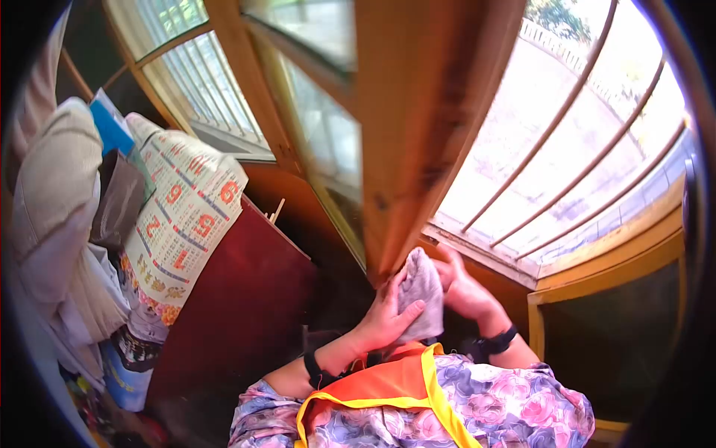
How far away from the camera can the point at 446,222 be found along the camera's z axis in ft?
2.160

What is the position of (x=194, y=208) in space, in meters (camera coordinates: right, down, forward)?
(-0.203, -0.007, 0.244)

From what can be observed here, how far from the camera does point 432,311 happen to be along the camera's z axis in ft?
0.998

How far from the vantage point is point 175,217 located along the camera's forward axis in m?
0.237

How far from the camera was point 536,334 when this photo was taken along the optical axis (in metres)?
0.454

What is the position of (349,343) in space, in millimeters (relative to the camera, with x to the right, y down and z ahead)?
(-3, 194, 304)

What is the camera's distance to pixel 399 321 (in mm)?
312

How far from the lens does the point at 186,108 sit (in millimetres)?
929

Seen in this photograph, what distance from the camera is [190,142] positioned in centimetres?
30.3

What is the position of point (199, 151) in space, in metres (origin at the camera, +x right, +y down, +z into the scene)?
(-0.237, -0.097, 0.289)

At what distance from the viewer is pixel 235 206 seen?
0.312 m

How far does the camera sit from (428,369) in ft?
0.747
